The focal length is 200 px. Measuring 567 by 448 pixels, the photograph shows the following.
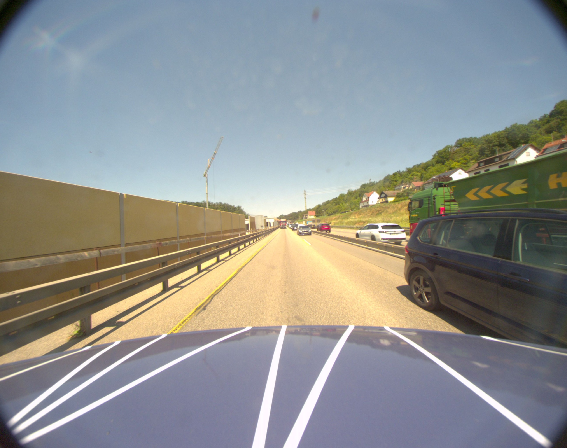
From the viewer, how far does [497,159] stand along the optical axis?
6027 cm

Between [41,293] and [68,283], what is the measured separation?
83 centimetres

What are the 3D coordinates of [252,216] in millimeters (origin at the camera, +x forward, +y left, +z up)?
(46573, 7627, 2373)

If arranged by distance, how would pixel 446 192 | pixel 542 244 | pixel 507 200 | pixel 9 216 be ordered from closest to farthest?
pixel 542 244, pixel 9 216, pixel 507 200, pixel 446 192

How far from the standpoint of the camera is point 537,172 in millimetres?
7120

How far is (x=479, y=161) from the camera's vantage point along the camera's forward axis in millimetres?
64656

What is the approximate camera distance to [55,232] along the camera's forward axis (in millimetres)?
6833

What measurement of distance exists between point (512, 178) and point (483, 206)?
153cm

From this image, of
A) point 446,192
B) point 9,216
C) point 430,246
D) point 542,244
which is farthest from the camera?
point 446,192

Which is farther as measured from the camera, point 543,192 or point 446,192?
point 446,192

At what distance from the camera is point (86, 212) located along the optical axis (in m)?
7.93

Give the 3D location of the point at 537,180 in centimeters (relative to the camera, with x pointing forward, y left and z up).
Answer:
(716, -910, 165)

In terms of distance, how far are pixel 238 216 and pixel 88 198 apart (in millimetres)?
25352

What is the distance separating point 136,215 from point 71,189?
3.25m

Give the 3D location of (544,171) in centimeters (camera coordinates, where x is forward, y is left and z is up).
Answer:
(695, -907, 190)

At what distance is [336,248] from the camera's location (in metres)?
12.7

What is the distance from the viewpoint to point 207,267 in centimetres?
834

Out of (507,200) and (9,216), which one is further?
(507,200)

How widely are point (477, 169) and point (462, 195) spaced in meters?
78.0

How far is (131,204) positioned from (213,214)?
11.6m

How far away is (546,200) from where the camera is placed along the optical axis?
689 centimetres

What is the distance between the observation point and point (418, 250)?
367cm

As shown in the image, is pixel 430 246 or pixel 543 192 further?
pixel 543 192
